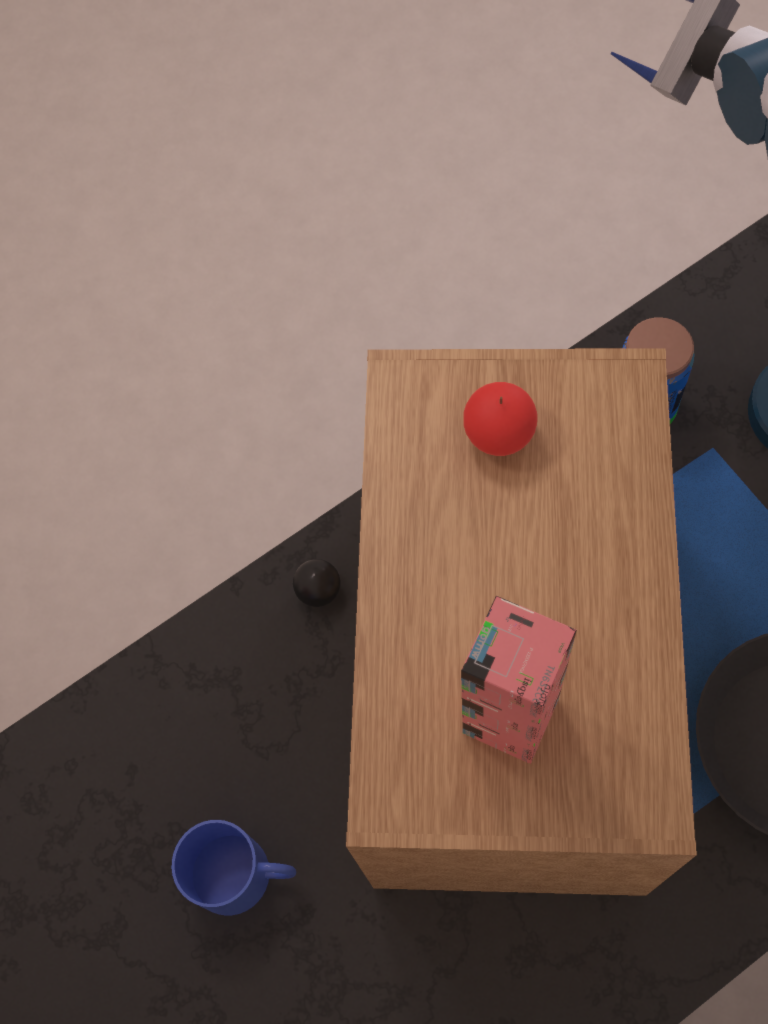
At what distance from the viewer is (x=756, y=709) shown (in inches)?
56.07

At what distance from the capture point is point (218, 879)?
4.560 feet

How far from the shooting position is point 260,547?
244.7cm

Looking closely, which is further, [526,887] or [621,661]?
[526,887]

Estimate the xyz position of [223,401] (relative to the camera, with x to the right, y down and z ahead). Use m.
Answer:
(-0.330, -0.227, 2.577)

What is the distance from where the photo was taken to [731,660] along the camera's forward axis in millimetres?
1413

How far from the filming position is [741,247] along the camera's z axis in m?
1.666

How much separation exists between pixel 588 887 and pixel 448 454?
47.9 cm

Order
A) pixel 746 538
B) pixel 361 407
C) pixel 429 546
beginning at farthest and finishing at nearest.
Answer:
1. pixel 361 407
2. pixel 746 538
3. pixel 429 546

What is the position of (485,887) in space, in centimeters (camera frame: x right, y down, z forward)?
(10.8, 39.9, 133.5)

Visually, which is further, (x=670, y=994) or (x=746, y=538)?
(x=746, y=538)

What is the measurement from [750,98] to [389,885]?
3.179ft

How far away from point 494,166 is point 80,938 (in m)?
1.936

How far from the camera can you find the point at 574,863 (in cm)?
113.0

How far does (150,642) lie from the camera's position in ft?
4.940

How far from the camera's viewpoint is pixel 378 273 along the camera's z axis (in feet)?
8.768

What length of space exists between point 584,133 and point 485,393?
1.803 m
